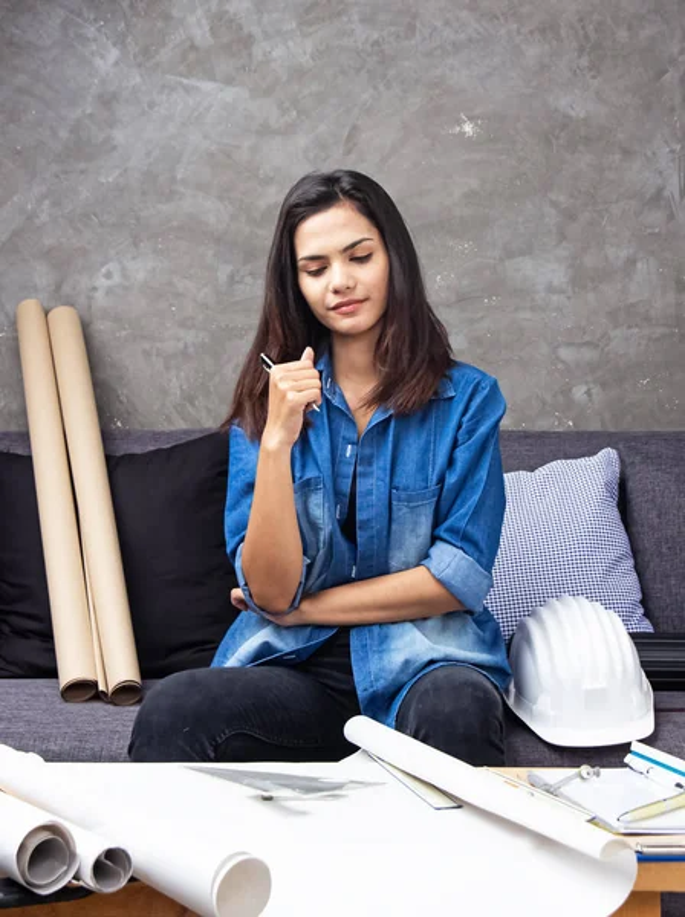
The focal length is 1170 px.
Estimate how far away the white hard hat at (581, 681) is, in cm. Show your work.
Opposite edges: (581, 597), (581, 748)
Physical size ≈ 23.7 cm
Size in the image = 748 - 597 = 151 px
Distance from the camera = focal length × physical size / size in the image = 1170 × 23.7 / 151 = 183.6 cm
